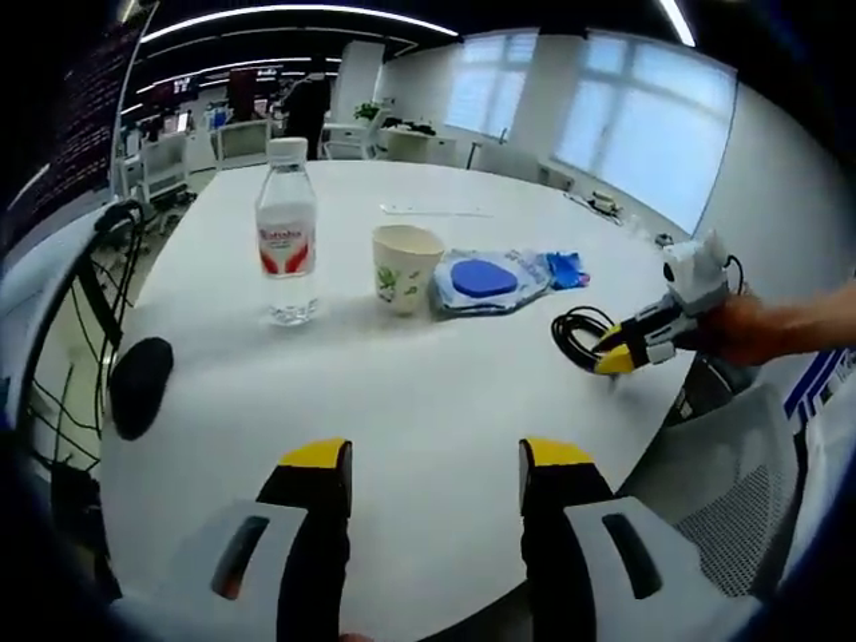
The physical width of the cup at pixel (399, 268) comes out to 5.9 cm.
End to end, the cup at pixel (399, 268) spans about 9.6 cm.
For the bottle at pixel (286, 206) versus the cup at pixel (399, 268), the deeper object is the cup.
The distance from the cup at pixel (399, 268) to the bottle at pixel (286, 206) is 12.0 cm.
